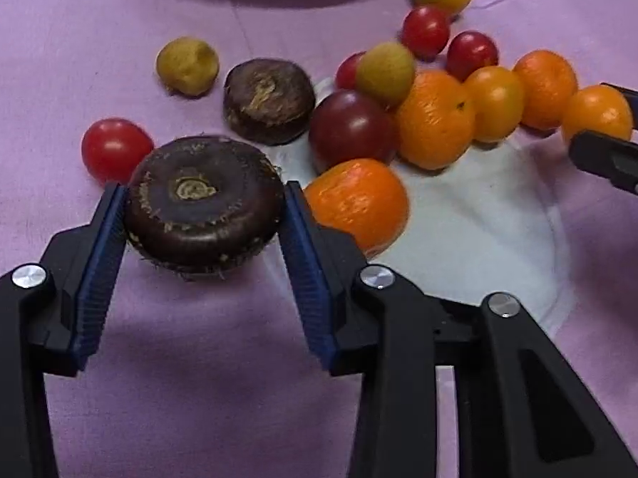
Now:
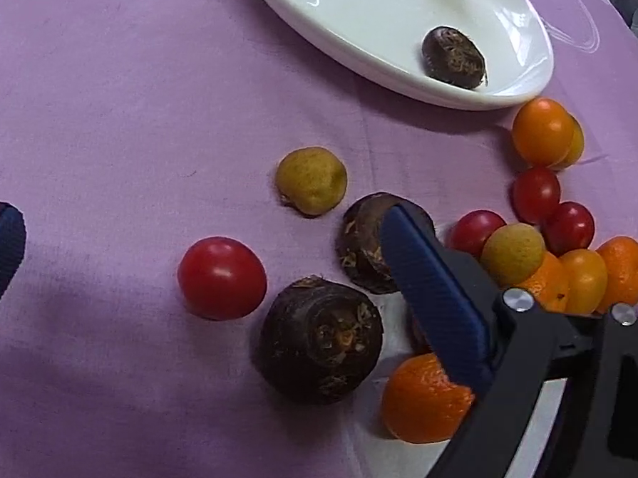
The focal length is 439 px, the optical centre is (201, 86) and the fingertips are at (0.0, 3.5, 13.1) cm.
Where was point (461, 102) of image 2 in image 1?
out of view
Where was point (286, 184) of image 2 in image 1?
[164, 73]
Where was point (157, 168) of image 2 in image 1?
[62, 92]
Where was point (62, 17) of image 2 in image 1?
out of view
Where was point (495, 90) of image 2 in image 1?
out of view
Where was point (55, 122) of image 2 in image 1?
out of view
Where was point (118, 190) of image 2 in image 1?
[33, 115]
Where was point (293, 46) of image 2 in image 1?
out of view
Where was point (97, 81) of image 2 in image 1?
[6, 43]
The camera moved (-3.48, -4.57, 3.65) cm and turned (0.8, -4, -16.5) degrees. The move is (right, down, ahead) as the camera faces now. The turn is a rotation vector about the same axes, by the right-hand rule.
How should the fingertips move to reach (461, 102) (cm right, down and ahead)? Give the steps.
Same point in image 1: out of view, so can't triangulate
Estimated depth ≈ 18.7 cm
Right of the camera ≈ 12.7 cm
Down from the camera ≈ 0.8 cm
Offset = (right, down, depth) - fingertips = (12.7, 0.8, 18.7) - (0.0, 3.5, 13.1) = (12.7, -2.7, 5.6) cm
Between the fingers? no
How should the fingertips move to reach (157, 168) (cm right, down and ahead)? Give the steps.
Same point in image 1: (62, 92)
Lens distortion: small
With the camera's turn undone = (62, 92) rotated by (-0.8, 4, 16.5) degrees = (98, 63)
Shift in y = 63 - 168 = -105 px
Pixels from centre = 63 - 86 = -23 px
Depth = (focal length * move down - pixels from centre * move ahead) / shift = (439 * (-4.57) - (-23) * 3.65) / (-105) = (-2006.23 - (-83.95)) / (-105) = -1922.28 / (-105) = 18.3 cm
Right of the camera = (x - centre x) * depth / focal length = (157 - 201) * 18.3 / 439 = -1.8 cm
Down from the camera = (y - centre y) * depth / focal length = (168 - 86) * 18.3 / 439 = 3.4 cm
Offset = (right, down, depth) - fingertips = (-1.8, 3.4, 18.3) - (0.0, 3.5, 13.1) = (-1.8, -0.1, 5.2) cm
Between the fingers? no
